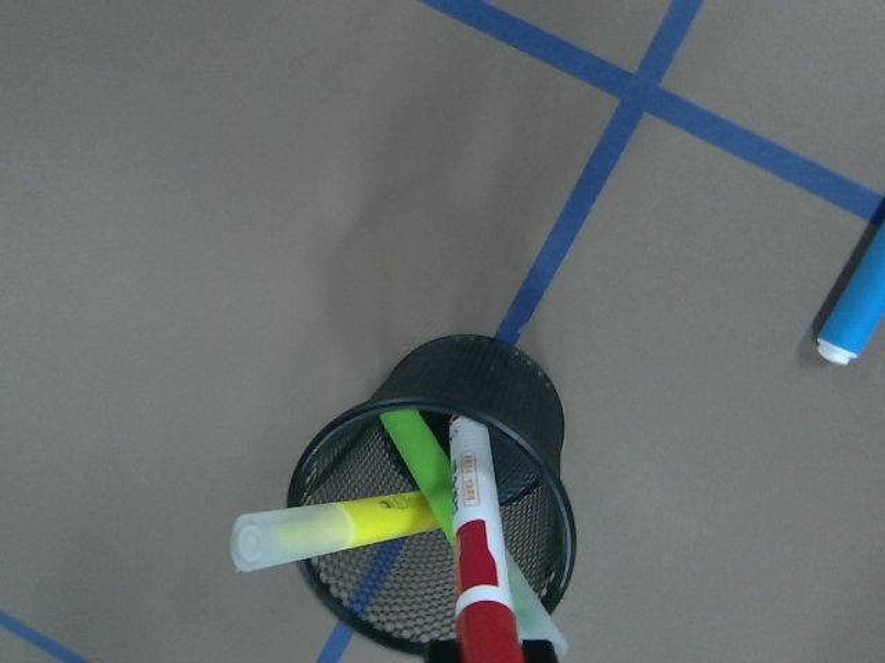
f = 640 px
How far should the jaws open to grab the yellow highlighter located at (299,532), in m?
0.014 m or so.

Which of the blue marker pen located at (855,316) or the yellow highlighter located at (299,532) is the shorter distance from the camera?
The yellow highlighter is closest.

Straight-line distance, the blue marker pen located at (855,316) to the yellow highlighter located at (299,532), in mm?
Roughly 210 mm.

